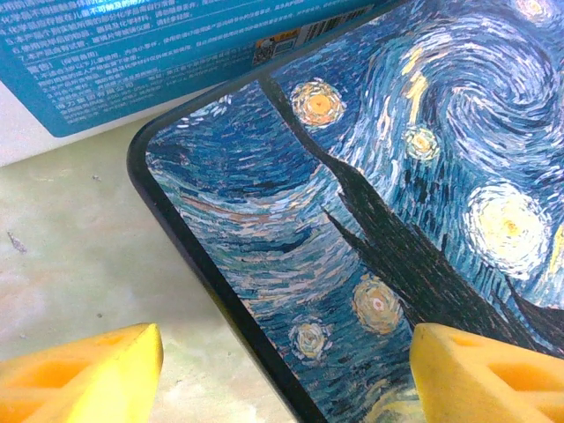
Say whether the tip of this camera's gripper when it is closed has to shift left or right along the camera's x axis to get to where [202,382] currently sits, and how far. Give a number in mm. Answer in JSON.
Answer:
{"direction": "left", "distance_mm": 37}

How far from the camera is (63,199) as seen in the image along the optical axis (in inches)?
6.52

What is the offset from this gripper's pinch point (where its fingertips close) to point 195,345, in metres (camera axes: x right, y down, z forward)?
(-0.041, 0.032, 0.065)

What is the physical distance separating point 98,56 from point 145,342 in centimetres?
9.5

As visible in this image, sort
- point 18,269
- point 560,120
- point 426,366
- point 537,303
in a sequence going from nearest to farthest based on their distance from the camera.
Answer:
1. point 426,366
2. point 537,303
3. point 560,120
4. point 18,269

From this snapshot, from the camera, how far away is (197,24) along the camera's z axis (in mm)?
121

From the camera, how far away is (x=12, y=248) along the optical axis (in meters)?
0.156

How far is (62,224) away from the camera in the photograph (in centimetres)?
16.3

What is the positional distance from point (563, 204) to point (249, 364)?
142 millimetres

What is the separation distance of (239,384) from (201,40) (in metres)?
0.148

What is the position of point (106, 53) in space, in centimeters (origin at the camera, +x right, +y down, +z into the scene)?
(-6.0, -5.4, 11.7)

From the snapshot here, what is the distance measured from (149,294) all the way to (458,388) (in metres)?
0.135

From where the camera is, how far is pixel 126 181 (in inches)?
6.83

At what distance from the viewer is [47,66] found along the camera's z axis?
0.112m

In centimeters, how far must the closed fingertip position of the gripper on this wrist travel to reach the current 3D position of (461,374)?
4.4

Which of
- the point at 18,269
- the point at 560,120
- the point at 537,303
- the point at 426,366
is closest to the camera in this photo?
the point at 426,366

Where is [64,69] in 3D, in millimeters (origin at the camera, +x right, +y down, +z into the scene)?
(-73, -48, 115)

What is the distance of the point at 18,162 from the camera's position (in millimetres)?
166

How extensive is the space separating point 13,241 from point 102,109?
7.5cm

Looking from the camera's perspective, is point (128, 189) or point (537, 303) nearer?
point (537, 303)

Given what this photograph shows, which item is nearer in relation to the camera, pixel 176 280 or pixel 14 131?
pixel 14 131

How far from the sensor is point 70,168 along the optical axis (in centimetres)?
17.0

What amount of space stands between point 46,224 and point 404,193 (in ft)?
0.522

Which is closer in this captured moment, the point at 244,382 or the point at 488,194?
the point at 488,194

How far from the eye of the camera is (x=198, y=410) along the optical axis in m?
0.153

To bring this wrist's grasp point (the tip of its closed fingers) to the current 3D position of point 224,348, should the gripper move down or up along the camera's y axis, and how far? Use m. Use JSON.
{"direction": "down", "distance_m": 0.035}

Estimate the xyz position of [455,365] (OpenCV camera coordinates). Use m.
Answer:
(0.036, 0.032, 0.071)
